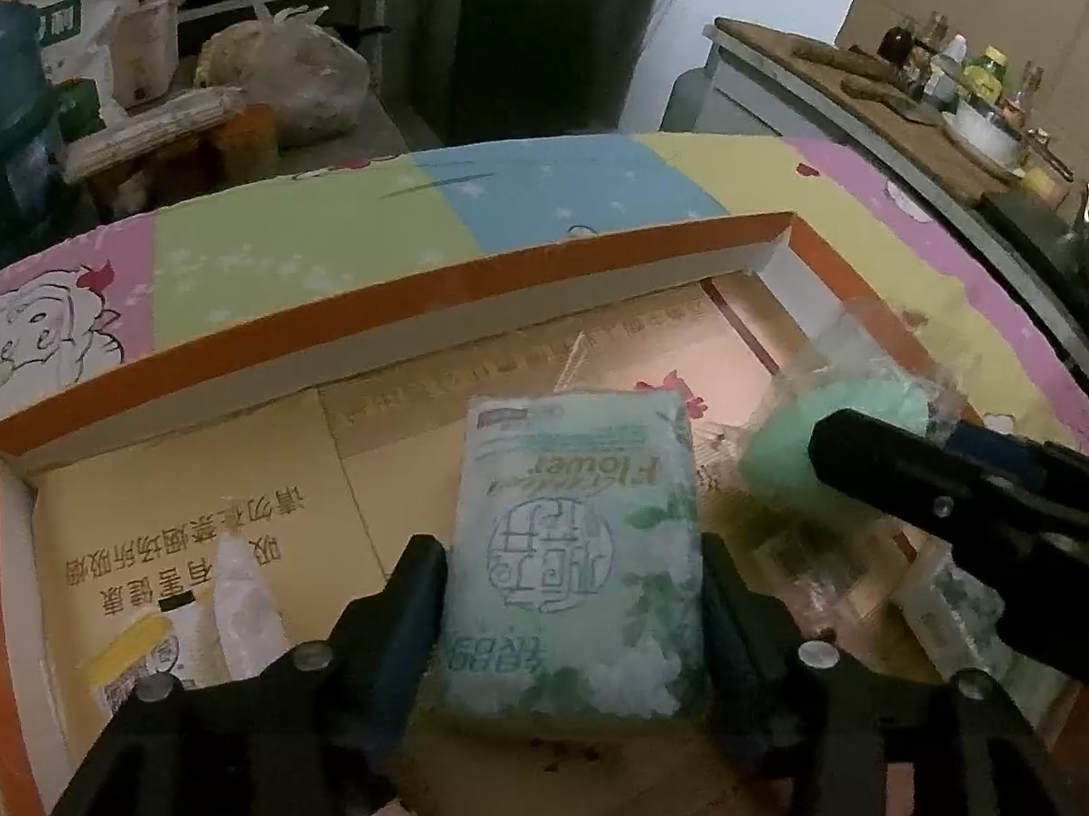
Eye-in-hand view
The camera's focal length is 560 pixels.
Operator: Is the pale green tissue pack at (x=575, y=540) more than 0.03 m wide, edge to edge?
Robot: Yes.
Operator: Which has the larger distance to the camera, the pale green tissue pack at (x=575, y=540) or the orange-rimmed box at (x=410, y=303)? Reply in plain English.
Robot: From the camera's viewpoint, the farther of the pale green tissue pack at (x=575, y=540) and the orange-rimmed box at (x=410, y=303) is the orange-rimmed box.
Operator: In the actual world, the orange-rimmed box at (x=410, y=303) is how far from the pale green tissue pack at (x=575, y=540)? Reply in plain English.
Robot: The pale green tissue pack at (x=575, y=540) lies at a distance from the orange-rimmed box at (x=410, y=303) of about 8.2 cm.
